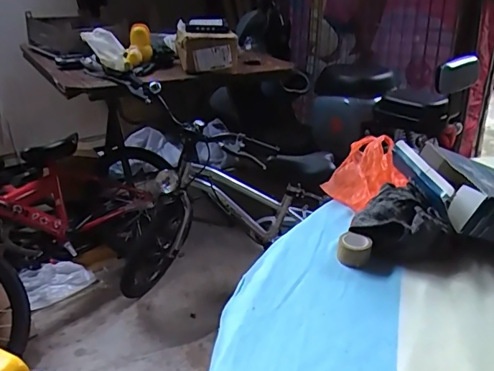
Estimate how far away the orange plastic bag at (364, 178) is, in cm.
67.7
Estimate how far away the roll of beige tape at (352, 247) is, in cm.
52.8
